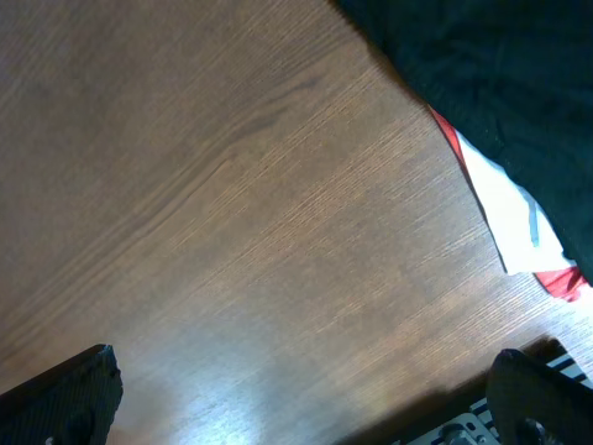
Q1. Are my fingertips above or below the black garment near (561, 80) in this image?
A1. below

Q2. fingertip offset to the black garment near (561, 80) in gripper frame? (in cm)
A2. right 18.6 cm / up 4.4 cm / forward 23.5 cm

